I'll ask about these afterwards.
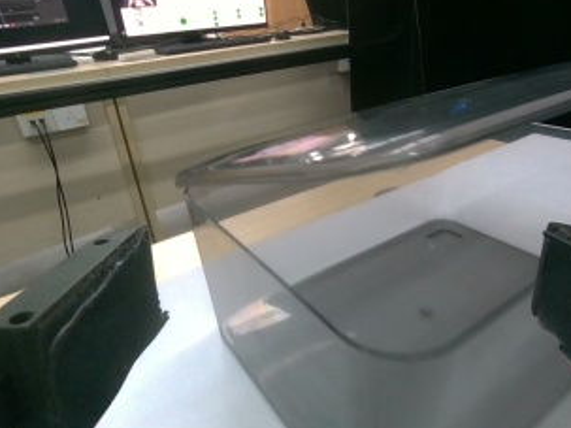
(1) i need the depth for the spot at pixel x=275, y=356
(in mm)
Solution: That's 173 mm.
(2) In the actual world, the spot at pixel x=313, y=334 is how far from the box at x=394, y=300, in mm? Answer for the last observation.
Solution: That's roughly 156 mm.
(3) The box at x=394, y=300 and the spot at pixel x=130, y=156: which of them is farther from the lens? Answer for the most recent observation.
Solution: Looks like the spot at pixel x=130, y=156.
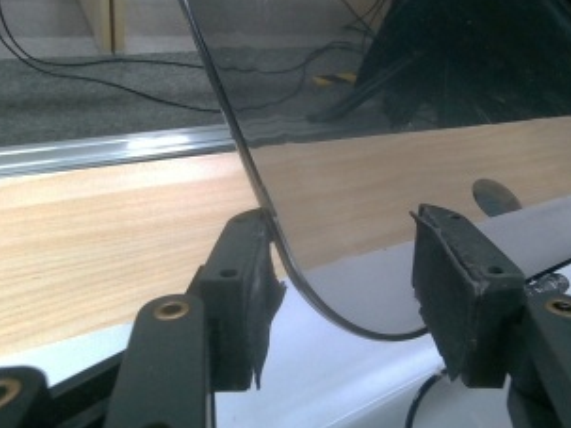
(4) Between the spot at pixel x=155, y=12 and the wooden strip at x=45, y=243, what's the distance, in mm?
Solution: Just about 1489 mm.
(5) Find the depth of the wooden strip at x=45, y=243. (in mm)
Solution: Around 199 mm.
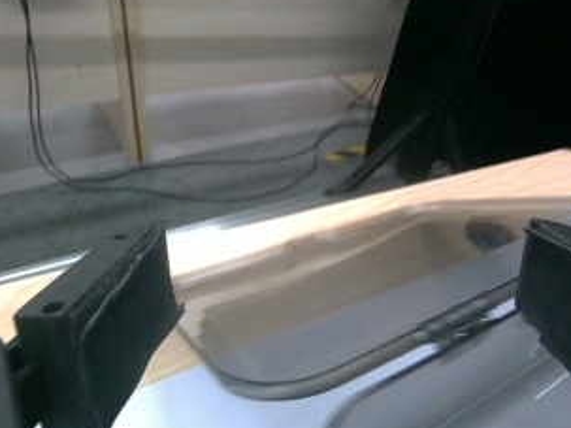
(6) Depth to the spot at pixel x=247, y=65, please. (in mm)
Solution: The camera is 1367 mm from the spot at pixel x=247, y=65.
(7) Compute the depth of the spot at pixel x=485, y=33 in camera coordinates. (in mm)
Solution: Somewhere near 1125 mm.
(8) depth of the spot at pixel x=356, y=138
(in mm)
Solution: It's roughly 1737 mm from the lens.
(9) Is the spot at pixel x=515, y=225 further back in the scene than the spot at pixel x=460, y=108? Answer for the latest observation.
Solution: no
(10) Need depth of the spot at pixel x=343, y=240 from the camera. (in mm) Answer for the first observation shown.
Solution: Around 315 mm.
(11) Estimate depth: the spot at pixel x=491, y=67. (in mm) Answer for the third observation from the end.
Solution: Somewhere near 1213 mm.
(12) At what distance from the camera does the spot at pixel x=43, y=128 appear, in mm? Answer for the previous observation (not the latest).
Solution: The camera is 1048 mm from the spot at pixel x=43, y=128.
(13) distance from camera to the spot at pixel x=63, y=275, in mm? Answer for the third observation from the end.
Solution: It's 70 mm away.
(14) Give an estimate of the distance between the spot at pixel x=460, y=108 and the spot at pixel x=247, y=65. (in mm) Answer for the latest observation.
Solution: Close to 714 mm.
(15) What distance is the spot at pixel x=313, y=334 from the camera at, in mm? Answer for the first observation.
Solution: Around 130 mm.
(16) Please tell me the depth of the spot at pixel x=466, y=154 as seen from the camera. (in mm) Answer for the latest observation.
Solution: Looks like 1363 mm.
